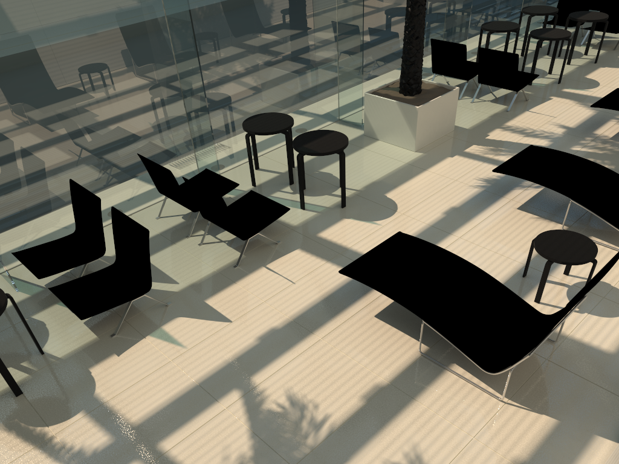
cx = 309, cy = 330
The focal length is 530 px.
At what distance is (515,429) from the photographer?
13.4 ft

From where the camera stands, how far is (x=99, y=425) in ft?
14.2

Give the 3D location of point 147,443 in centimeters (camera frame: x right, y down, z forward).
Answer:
(-129, 90, 418)

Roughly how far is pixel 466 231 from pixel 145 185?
4.08 m

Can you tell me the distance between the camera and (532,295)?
17.2ft

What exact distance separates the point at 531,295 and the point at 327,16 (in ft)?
17.2

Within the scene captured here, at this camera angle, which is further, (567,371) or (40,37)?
(40,37)

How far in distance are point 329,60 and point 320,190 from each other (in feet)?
8.10

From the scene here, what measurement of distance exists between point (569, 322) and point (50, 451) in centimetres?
465

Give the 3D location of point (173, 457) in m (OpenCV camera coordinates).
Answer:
(-1.05, 0.98, 4.07)

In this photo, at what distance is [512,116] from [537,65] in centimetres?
273

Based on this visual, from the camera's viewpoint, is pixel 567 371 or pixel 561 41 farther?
pixel 561 41

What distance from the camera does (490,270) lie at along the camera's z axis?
5573 mm

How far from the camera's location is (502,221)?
625 cm

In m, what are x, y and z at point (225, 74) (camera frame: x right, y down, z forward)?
(-1.10, -3.36, 6.91)

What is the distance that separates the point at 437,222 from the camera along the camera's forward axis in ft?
20.7

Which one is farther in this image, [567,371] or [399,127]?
[399,127]

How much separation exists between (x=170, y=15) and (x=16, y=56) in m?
1.75

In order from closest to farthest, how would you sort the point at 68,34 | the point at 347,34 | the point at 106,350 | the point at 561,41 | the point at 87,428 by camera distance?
the point at 87,428
the point at 106,350
the point at 68,34
the point at 347,34
the point at 561,41

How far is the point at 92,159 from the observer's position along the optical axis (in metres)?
6.18

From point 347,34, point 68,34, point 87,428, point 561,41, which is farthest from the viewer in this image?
point 561,41

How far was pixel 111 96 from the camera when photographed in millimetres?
6011

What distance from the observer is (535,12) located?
404 inches
